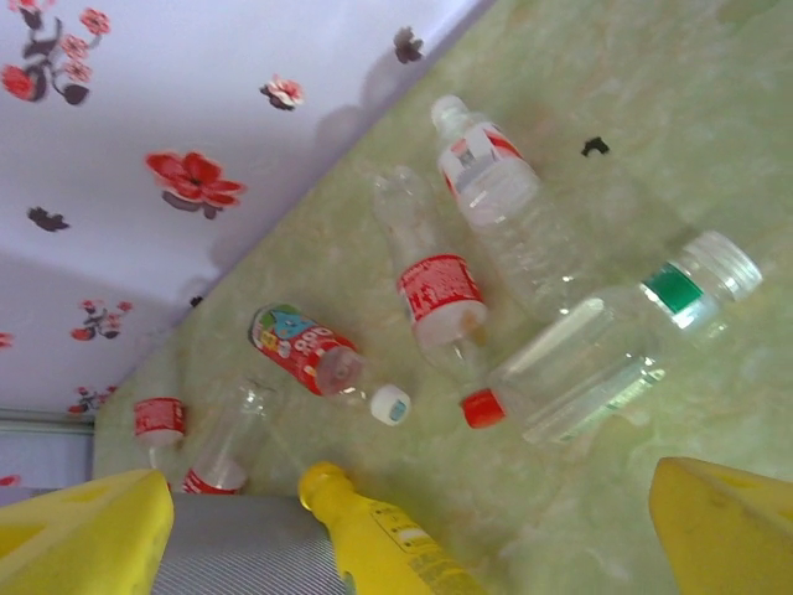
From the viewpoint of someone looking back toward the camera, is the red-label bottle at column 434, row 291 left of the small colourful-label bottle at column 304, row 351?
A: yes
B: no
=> A: yes
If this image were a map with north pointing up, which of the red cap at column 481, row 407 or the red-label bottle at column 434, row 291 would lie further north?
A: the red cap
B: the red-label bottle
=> B: the red-label bottle
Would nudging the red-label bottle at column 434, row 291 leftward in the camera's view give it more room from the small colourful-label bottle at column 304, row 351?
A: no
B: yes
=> A: no
